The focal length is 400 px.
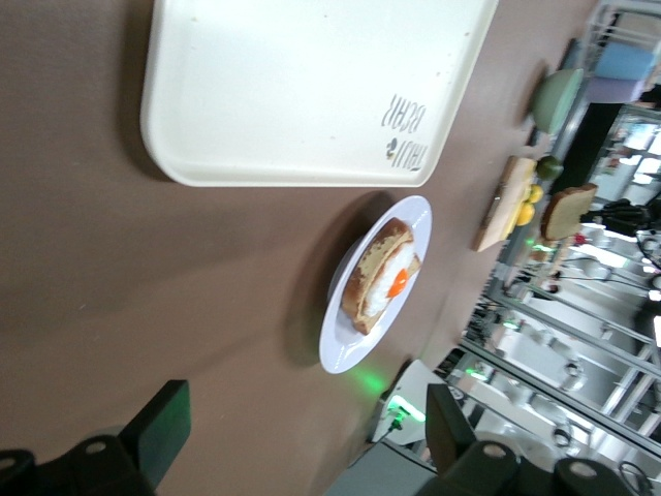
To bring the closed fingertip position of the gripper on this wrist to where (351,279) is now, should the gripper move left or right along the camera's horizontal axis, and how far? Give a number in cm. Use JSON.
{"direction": "right", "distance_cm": 2.7}

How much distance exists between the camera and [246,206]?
269 millimetres

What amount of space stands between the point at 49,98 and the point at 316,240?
0.234 metres

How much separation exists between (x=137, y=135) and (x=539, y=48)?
0.748 meters

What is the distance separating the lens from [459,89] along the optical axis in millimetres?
455

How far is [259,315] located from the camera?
13.33 inches

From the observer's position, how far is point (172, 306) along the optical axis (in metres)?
0.252

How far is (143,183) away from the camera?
20.1 cm

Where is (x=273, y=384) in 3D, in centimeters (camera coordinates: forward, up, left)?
(41.3, -13.7, 6.3)

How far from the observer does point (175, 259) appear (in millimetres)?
238

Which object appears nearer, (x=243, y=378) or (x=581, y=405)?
(x=243, y=378)

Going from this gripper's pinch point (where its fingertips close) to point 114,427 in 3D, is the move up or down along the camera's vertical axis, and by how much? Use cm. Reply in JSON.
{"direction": "down", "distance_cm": 5.0}

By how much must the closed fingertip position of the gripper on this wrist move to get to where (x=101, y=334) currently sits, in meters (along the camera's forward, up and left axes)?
(0.054, 0.017, 0.117)

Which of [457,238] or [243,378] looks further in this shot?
[457,238]

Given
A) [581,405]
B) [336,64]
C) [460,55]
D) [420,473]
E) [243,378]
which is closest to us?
[336,64]

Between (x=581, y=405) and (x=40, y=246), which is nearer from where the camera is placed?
(x=40, y=246)

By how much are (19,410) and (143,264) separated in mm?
91

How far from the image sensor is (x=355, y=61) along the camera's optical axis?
0.294 meters

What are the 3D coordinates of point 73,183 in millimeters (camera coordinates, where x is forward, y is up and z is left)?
(174, 30, 114)

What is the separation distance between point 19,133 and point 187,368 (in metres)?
0.190

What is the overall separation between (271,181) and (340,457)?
26.92 inches

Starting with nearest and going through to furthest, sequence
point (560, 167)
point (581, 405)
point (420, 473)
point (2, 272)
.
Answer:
1. point (2, 272)
2. point (420, 473)
3. point (560, 167)
4. point (581, 405)

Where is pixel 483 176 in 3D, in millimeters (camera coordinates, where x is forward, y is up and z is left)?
(759, 145, -285)

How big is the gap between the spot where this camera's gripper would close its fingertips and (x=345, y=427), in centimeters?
60.2

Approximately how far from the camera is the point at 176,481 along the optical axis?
13.36 inches

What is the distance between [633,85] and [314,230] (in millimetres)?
1050

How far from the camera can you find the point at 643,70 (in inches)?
37.19
